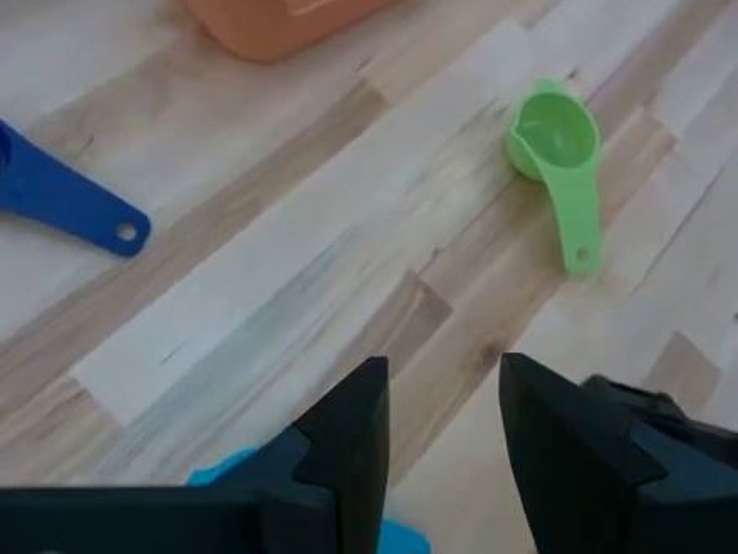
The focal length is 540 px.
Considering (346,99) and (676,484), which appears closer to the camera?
(676,484)

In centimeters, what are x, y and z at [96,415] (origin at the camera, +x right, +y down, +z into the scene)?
(-14.2, 7.2, 28.8)

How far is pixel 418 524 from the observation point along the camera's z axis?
0.308m

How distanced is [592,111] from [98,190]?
38.3 cm

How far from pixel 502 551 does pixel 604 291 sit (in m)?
0.197

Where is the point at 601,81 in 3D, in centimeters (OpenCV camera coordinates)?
(20.4, -17.2, 46.8)

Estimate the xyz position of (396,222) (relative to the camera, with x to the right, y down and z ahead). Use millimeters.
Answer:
(19, -37, 374)

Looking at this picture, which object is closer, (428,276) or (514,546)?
(514,546)

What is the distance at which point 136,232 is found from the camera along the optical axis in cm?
32.3

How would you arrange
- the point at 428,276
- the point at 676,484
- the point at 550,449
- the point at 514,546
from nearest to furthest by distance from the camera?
the point at 676,484 < the point at 550,449 < the point at 514,546 < the point at 428,276

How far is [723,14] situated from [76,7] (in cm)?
59.2

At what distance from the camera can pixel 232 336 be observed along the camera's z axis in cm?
32.0

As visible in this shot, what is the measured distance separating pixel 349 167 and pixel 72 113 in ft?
0.575

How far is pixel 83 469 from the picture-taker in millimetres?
278

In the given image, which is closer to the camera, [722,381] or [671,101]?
[722,381]

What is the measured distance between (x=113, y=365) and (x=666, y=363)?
36.8 centimetres

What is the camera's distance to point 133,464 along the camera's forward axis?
0.933ft

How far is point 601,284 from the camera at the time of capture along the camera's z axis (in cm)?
39.7

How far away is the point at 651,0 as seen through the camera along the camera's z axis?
0.519 metres

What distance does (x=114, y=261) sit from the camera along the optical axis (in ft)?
1.045

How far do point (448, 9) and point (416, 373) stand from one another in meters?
0.310

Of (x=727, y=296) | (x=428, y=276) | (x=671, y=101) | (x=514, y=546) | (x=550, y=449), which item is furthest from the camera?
(x=671, y=101)

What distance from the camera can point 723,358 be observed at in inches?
15.75
